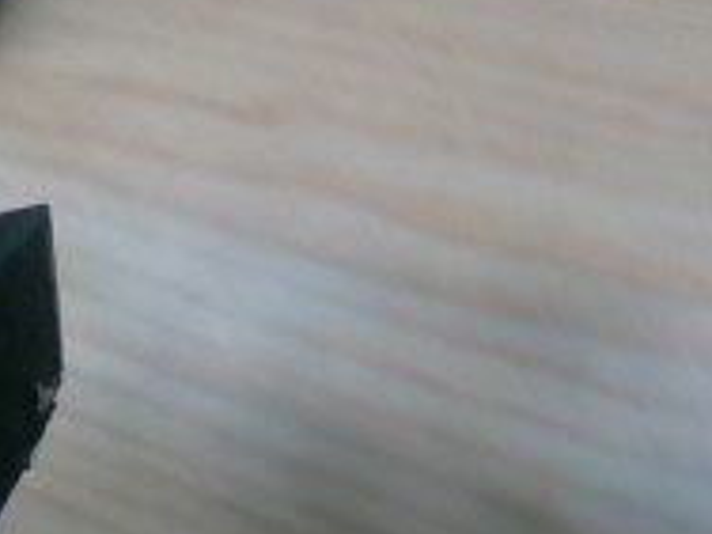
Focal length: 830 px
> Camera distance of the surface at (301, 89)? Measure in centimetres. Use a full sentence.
The distance from the camera to the surface at (301, 89) is 16.8cm.
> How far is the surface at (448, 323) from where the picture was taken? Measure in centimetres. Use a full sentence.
The surface at (448, 323) lies at roughly 14.4cm from the camera.
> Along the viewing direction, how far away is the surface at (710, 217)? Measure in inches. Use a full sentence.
The depth of the surface at (710, 217) is 6.1in.
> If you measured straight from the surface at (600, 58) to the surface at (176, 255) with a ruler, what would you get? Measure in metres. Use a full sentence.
The surface at (176, 255) lies at a distance from the surface at (600, 58) of about 0.098m.
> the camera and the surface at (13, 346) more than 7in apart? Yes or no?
No.
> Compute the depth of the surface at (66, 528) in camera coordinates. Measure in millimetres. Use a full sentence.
The range from the camera to the surface at (66, 528) is 125mm.
